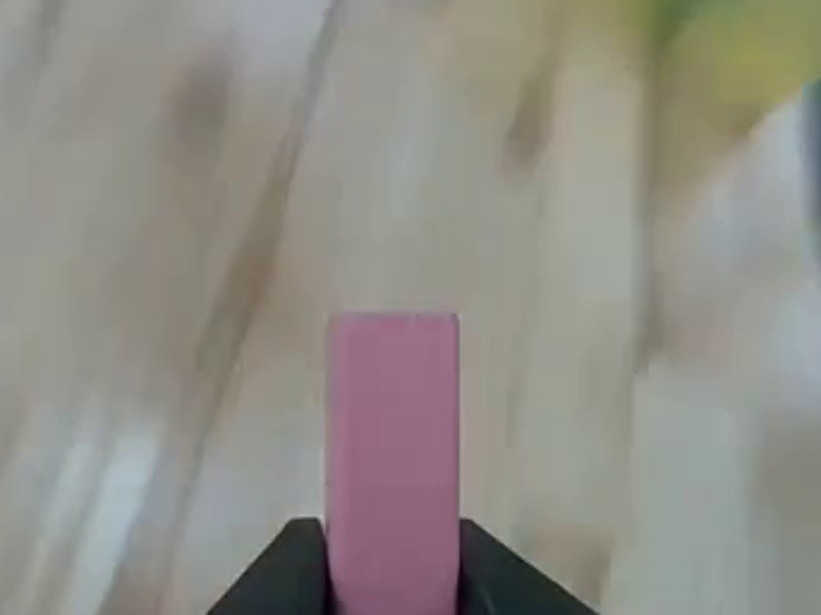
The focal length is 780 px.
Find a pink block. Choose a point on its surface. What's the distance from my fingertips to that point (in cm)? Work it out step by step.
Where the fingertips would meet: pixel (381, 560), depth ≈ 11.0 cm
Pink block: pixel (391, 429), depth ≈ 8.7 cm
Forward = object depth − fingertip depth = 8.7 − 11.0 = -2.3 cm
Right of the fingertips ≈ -0.1 cm
Down from the fingertips ≈ -1.9 cm
Straight-line distance = √(forward² + right² + down²) = √((-2.3)² + (-0.1)² + (-1.9)²) = 3.0 cm
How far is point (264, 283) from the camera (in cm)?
20.7
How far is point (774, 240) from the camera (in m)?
0.306
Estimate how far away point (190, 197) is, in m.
0.210
